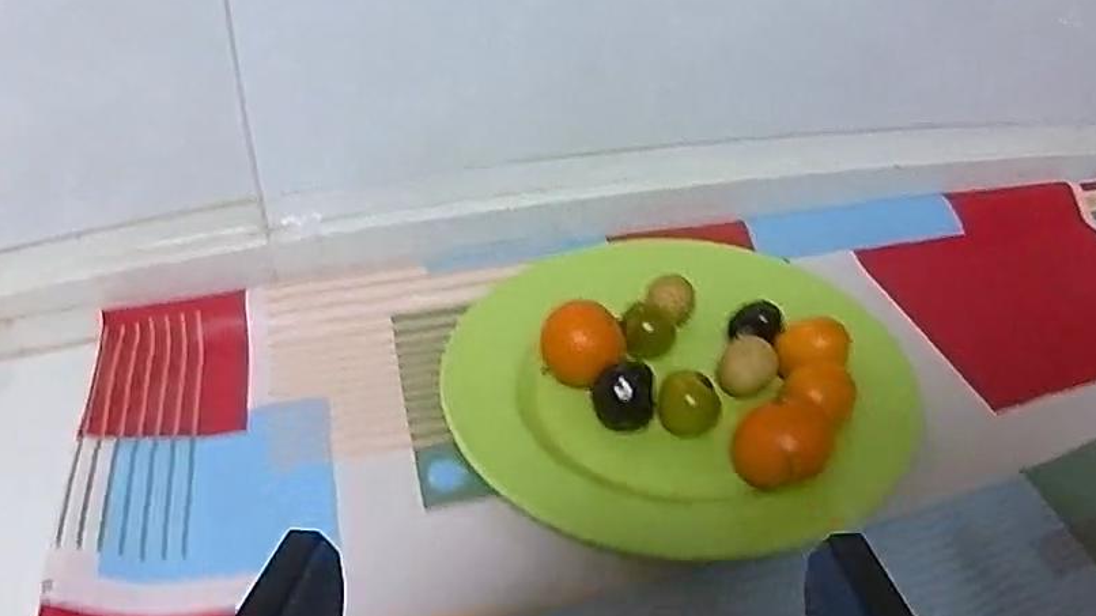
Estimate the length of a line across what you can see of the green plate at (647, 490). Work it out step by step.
Actual span: about 21.7 cm
Edges: (442, 399), (919, 399)
Apparent span = 919 - 442 = 477 px
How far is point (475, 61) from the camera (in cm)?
41.6
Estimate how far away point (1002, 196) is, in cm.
53.2
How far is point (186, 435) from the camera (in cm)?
36.3
